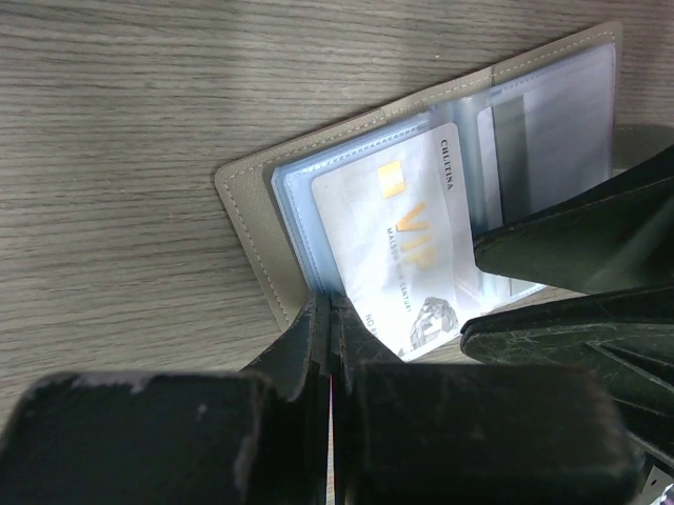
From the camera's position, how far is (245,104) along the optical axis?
0.12 m

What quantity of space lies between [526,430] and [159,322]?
12.8 cm

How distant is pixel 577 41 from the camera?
15.6cm

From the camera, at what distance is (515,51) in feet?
0.48

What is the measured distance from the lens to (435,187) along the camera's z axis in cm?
14.7

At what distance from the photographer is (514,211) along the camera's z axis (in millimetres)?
167

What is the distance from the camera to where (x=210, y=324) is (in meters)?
0.14

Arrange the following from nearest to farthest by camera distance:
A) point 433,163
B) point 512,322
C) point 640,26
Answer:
point 512,322 < point 433,163 < point 640,26

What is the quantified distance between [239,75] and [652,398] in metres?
0.15

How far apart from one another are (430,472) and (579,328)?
101mm

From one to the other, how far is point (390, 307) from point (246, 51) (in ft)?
0.33

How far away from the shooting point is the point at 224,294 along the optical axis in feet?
0.46

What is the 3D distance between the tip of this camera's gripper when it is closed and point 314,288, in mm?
8

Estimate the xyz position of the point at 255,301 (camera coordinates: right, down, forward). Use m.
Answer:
(-0.029, 0.016, 0.146)

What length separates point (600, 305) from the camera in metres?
0.11

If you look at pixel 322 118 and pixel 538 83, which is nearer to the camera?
pixel 322 118

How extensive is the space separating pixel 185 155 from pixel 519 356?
0.385ft

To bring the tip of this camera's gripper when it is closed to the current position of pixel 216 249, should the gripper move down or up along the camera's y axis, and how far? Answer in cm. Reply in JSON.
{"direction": "up", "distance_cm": 2.0}

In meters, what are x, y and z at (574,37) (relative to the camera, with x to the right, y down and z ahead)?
(0.090, -0.082, 0.155)

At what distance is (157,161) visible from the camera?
0.12m

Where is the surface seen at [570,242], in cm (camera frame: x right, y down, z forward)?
(8.3, -0.4, 14.7)

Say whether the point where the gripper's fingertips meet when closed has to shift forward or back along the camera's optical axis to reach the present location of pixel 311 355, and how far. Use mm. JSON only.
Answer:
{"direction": "back", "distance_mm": 60}

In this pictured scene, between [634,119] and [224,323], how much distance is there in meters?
0.20

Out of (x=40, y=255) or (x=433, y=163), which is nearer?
(x=40, y=255)

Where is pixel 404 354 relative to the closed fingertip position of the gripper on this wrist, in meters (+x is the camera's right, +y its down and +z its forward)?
(0.031, 0.022, 0.020)

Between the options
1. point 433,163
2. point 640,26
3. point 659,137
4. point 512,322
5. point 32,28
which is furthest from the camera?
point 659,137

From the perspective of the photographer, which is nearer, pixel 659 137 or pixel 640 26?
pixel 640 26
